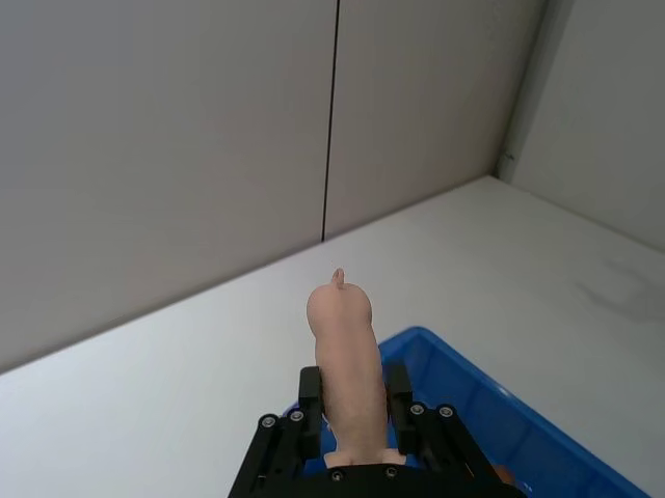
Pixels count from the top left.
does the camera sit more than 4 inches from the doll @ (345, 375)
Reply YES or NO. YES.
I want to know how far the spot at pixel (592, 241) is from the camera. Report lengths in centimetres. Roughly 65 centimetres from the viewpoint.
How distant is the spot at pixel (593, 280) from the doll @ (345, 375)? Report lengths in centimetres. That's roughly 54 centimetres.
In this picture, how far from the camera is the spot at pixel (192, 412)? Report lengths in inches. Maybe 14 inches.
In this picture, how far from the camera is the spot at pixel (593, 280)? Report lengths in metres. Roughly 0.57 metres.
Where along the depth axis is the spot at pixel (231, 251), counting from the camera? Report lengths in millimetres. The camera is 498 millimetres from the spot at pixel (231, 251).
